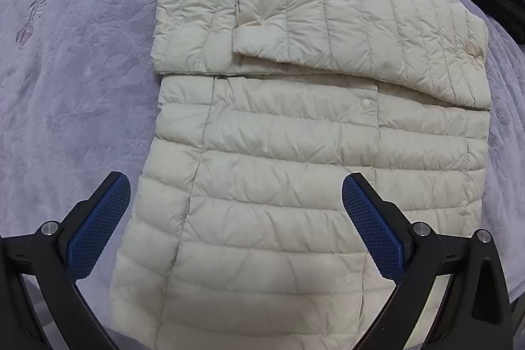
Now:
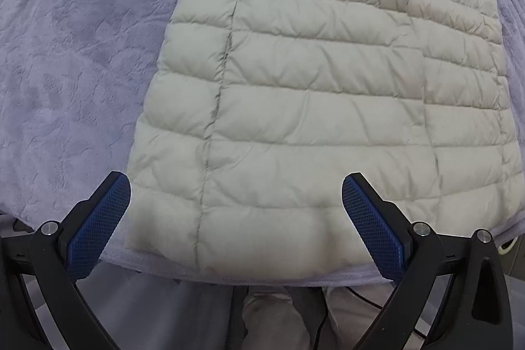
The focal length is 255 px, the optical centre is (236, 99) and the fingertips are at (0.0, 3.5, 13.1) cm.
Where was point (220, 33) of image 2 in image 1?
[182, 195]
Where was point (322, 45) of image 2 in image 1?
[270, 213]
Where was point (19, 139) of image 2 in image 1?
[25, 225]
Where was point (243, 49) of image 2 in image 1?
[199, 215]
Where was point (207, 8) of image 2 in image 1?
[172, 169]
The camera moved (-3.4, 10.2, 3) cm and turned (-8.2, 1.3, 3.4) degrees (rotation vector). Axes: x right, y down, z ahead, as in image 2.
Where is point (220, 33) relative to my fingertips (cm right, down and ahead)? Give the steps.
Same point in image 1: (182, 195)
Lens distortion: too large to triangulate
Estimated depth ≈ 17.4 cm
Right of the camera ≈ -1.1 cm
Down from the camera ≈ -4.7 cm
From the fingertips = (right, down, depth) - fingertips = (-1.1, -4.7, 17.4) - (0.0, 3.5, 13.1) = (-1.1, -8.2, 4.3) cm
Is that point where the fingertips would close? no
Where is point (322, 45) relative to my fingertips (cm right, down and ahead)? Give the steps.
Same point in image 1: (270, 213)
Lens distortion: too large to triangulate
Estimated depth ≈ 16.9 cm
Right of the camera ≈ 6.0 cm
Down from the camera ≈ -3.8 cm
From the fingertips = (right, down, depth) - fingertips = (6.0, -3.8, 16.9) - (0.0, 3.5, 13.1) = (6.0, -7.3, 3.8) cm
Is that point where the fingertips would close? no
